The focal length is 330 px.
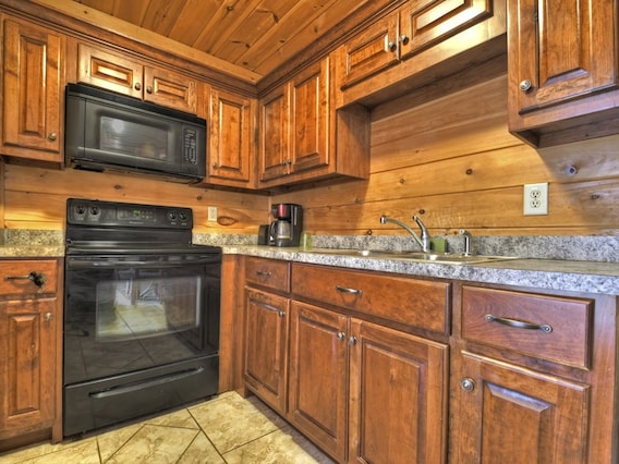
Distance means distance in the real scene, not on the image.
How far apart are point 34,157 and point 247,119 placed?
1.26m

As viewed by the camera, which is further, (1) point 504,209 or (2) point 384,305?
(1) point 504,209

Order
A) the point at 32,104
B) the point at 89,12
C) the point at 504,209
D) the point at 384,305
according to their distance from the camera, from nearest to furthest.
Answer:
the point at 384,305, the point at 504,209, the point at 32,104, the point at 89,12

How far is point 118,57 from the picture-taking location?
1.84 m

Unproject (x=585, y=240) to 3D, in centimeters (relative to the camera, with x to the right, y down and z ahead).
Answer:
(96, 3, 114)

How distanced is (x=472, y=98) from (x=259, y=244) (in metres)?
1.76

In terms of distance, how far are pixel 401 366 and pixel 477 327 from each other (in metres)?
0.30

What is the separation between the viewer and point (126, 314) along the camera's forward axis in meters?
1.63

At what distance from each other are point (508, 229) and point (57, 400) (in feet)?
6.95

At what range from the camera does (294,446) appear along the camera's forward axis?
59.2 inches

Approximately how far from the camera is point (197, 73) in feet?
6.94

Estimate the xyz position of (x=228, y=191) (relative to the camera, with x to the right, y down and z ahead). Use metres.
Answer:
(-0.62, -0.31, 2.51)

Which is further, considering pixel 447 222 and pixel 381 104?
pixel 381 104

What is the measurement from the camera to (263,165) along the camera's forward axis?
2.32 meters

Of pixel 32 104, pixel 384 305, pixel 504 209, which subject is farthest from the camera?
pixel 32 104

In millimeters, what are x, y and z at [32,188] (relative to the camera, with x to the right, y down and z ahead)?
(-1543, -240, 1832)

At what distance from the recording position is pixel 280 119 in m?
2.17

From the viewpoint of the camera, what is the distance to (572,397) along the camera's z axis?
714 millimetres

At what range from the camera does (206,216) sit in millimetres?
2407

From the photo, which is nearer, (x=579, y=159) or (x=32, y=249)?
(x=579, y=159)

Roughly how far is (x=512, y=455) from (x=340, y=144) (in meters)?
1.49

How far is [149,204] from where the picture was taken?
216 cm

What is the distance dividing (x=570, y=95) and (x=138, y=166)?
6.50ft
